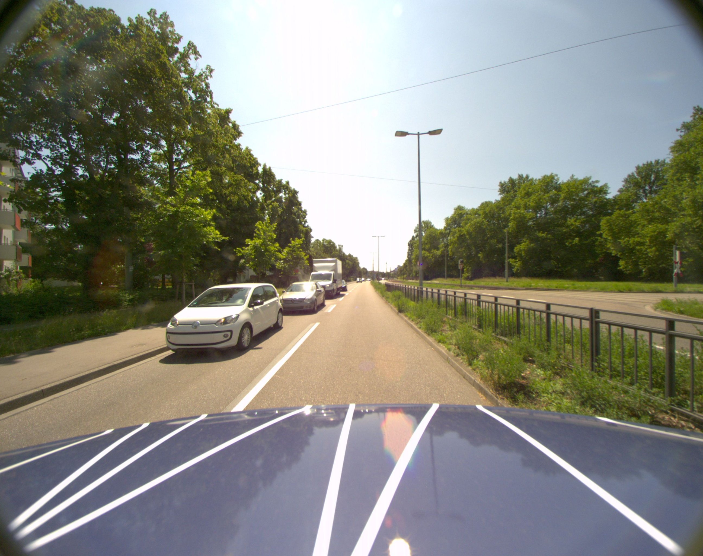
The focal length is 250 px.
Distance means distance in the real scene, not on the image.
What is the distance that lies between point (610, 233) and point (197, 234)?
55514 millimetres

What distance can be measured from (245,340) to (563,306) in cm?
1560

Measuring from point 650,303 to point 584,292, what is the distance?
9578mm

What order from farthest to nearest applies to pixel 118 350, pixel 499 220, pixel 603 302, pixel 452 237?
pixel 452 237
pixel 499 220
pixel 603 302
pixel 118 350

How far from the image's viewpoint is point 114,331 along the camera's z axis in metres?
7.17

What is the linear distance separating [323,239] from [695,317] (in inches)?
2387

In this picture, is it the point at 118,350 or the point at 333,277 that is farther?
the point at 333,277

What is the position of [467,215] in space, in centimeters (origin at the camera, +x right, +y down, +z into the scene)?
(3298, -1865, 7129)

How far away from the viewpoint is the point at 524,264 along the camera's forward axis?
53.2 meters

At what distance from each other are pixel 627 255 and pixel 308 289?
47.1 meters

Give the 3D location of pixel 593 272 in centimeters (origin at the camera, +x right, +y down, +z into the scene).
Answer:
(4839, -166, 4956)

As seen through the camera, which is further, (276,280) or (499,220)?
(499,220)

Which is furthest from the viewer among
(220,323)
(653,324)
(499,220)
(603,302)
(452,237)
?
(452,237)

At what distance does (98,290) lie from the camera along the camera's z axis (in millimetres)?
11360

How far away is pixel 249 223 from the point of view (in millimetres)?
23727

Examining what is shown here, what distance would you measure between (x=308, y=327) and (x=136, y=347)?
450cm

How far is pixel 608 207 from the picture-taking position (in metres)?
52.1

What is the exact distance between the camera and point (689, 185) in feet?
103

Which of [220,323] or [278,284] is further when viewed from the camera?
[278,284]

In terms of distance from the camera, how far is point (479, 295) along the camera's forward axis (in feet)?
68.4

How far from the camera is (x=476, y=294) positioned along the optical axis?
2192 cm

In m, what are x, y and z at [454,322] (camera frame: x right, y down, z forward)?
(2.69, 1.11, 6.51)

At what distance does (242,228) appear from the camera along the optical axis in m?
23.1
